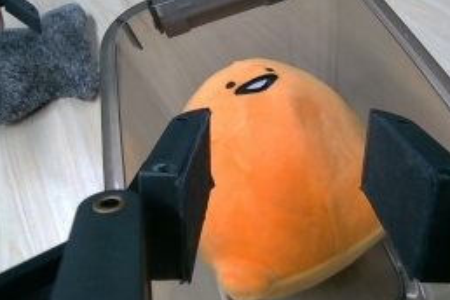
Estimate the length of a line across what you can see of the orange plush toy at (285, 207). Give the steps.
True size ≈ 13.3 cm
Edge pixels: (260, 59), (299, 289)
Size in pixels = √((299 − 260)² + (289 − 59)²) = 233 px
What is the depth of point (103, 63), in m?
0.221
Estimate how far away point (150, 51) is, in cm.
26.3
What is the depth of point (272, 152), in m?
0.191
